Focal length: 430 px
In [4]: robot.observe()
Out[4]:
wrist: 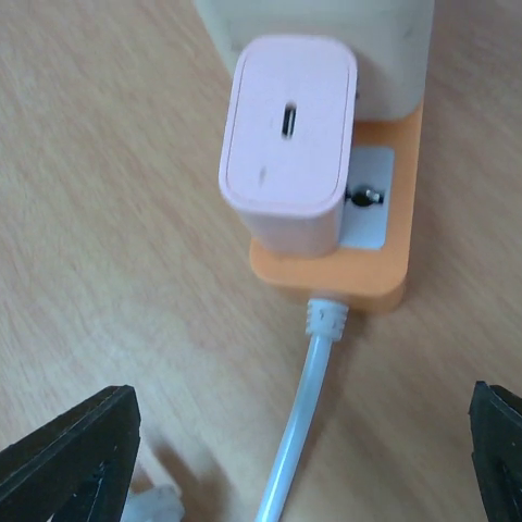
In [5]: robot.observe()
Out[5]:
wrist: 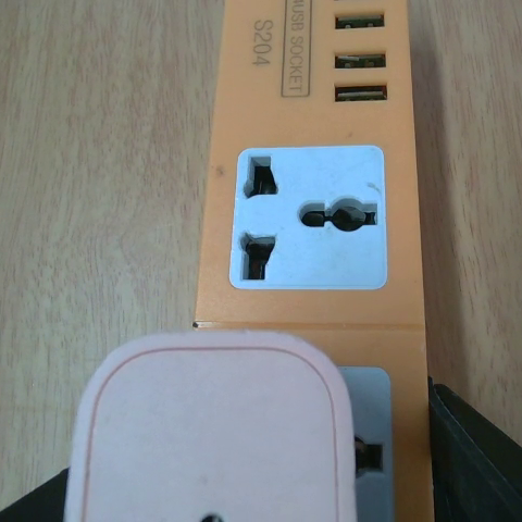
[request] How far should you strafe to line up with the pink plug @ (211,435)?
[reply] Measured left/right from the fingertips, the pink plug @ (211,435) sits 9 mm left.
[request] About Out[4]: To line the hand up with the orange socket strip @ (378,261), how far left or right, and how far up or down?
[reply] The in-plane displacement between the gripper axis and the orange socket strip @ (378,261) amounts to 21 mm right and 19 mm up.
